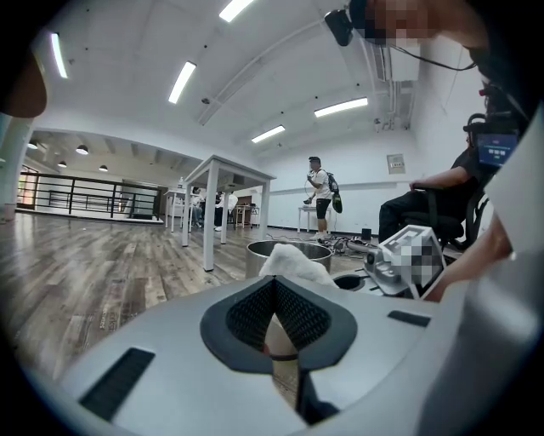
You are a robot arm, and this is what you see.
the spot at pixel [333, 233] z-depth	3.69m
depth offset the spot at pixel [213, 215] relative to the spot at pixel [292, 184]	-3.75m
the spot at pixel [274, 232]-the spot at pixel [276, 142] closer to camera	the spot at pixel [274, 232]
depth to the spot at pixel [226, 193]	1.61m
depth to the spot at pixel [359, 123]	2.75m
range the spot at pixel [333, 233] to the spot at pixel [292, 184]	2.19m
